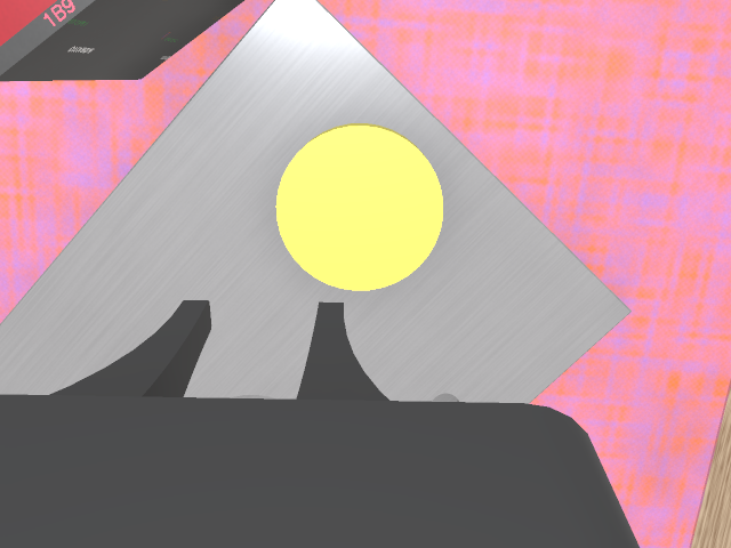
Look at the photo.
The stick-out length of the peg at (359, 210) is 1.2 cm.
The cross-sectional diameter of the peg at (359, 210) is 5.1 cm.
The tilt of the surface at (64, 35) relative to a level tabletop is 90°.
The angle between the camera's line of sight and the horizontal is 74°.
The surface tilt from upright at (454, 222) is 90°.
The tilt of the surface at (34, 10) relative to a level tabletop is 0°.
